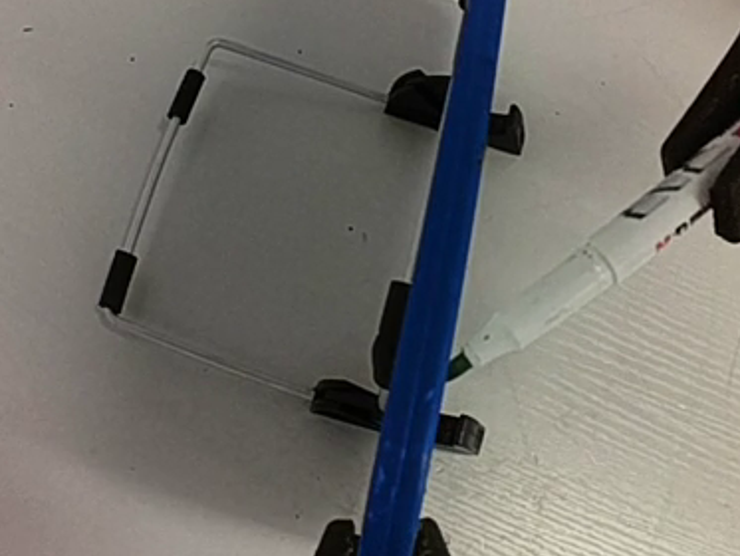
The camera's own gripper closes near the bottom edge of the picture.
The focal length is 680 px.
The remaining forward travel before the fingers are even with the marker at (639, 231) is 3.9 cm.
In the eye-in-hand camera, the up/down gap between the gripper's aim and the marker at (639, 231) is 3.3 cm up.
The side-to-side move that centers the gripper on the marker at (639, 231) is 4.4 cm to the right.
